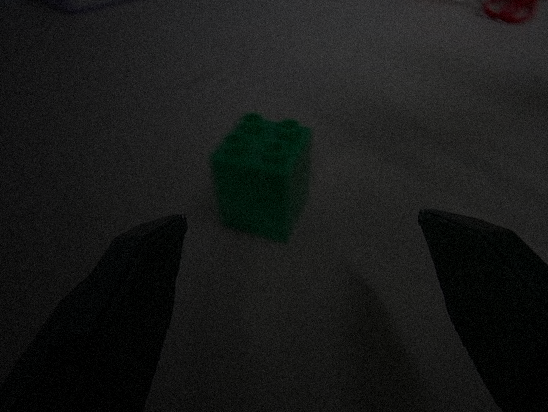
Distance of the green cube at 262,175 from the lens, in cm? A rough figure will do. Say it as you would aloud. Twelve centimetres.
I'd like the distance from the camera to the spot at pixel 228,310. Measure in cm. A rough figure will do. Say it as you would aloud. Eleven centimetres.
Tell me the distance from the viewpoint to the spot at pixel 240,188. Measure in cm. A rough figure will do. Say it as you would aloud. Twelve centimetres.
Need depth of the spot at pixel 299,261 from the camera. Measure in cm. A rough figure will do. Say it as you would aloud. Thirteen centimetres.
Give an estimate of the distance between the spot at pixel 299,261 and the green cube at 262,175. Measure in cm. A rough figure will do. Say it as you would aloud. Four centimetres.
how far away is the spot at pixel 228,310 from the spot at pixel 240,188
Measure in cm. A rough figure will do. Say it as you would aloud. Four centimetres.
